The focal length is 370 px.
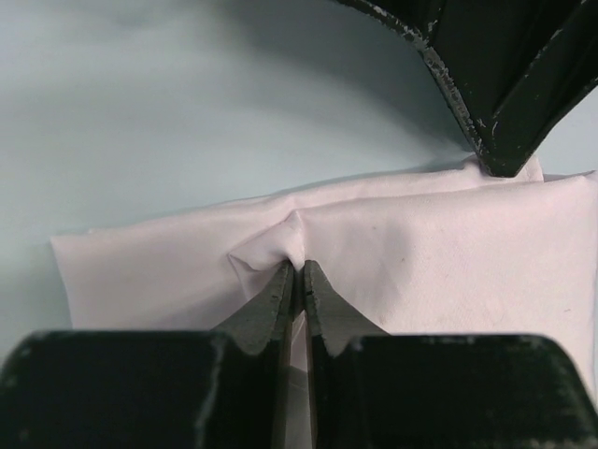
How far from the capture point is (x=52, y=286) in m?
0.135

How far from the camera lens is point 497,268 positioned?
0.542 feet

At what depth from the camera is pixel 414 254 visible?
0.501 ft

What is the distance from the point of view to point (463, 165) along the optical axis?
0.171 meters

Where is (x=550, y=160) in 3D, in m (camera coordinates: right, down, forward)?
(0.130, -0.035, 0.189)

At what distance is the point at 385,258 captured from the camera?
0.152 m

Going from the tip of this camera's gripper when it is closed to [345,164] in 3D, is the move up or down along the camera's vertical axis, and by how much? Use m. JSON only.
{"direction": "up", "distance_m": 0.045}

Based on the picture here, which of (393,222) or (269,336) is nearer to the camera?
(269,336)

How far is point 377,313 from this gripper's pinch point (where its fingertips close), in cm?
3.7

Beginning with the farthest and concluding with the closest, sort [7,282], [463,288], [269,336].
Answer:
[463,288] → [7,282] → [269,336]

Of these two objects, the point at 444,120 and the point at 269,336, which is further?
the point at 444,120

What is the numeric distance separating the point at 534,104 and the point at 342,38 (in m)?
0.079

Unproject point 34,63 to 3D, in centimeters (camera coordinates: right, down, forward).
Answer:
(-9.2, -5.7, 12.5)

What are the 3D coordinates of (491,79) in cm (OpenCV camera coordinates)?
(6.5, -5.1, 12.4)

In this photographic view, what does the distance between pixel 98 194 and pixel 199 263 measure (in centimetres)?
4.5

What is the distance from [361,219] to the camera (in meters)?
0.153

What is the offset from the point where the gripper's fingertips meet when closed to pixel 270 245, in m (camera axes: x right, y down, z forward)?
(-0.011, -0.011, -0.005)

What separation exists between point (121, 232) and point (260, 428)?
0.100m

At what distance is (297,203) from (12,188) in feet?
0.339

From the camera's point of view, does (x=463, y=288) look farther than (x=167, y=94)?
Yes

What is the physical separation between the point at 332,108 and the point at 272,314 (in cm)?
9.9

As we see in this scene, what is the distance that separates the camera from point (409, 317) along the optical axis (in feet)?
0.500

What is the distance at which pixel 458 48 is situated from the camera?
11.1 cm

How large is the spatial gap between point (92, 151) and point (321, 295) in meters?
0.099

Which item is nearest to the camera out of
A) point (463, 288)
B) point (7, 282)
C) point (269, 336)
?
point (269, 336)

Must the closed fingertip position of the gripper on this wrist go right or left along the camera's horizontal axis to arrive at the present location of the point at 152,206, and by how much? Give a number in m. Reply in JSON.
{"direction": "left", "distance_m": 0.056}

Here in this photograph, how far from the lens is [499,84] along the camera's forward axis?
0.416 ft
